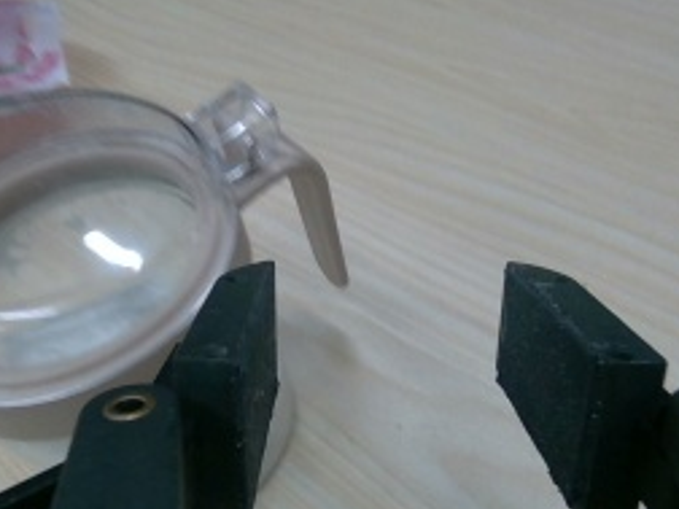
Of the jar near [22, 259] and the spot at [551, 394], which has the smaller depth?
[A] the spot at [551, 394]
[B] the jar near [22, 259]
[A]

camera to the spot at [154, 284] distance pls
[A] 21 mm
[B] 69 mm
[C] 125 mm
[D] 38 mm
[C]

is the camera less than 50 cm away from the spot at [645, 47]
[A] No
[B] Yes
[B]

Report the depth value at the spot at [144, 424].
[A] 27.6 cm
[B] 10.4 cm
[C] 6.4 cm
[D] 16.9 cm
[C]

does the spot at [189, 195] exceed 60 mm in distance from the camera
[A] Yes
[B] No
[A]

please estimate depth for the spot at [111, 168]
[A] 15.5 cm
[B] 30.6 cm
[A]

